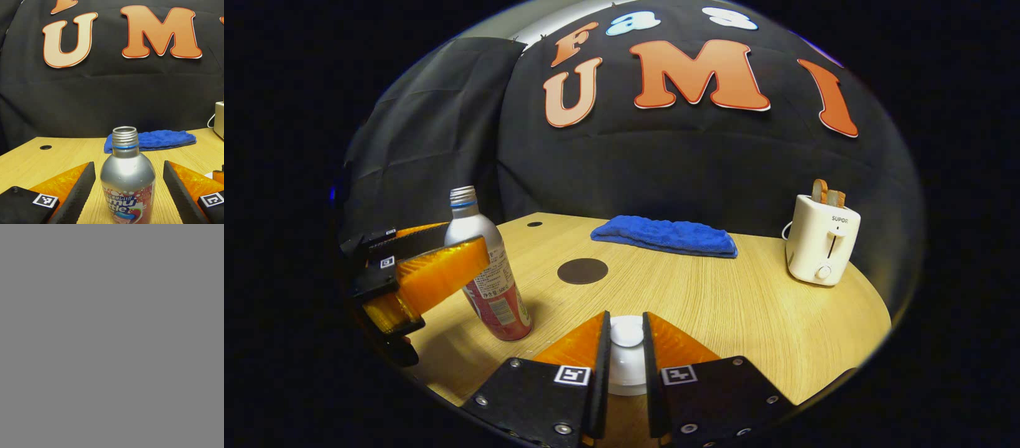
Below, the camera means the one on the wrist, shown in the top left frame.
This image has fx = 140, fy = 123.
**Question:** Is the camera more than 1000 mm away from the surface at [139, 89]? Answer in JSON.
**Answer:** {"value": false}

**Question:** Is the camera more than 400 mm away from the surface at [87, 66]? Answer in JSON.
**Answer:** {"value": true}

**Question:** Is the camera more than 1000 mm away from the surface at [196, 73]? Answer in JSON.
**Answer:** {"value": false}

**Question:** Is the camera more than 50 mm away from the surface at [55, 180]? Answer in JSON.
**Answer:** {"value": true}

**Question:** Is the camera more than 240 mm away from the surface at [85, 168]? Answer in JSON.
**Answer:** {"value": false}

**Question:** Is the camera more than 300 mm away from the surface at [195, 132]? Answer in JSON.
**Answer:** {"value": true}

